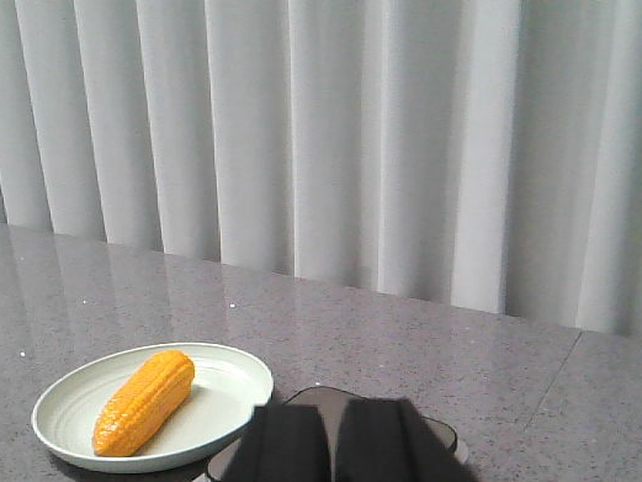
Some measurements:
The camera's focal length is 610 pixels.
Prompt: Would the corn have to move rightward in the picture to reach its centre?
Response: Yes.

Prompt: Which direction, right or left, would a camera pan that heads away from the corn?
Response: Right.

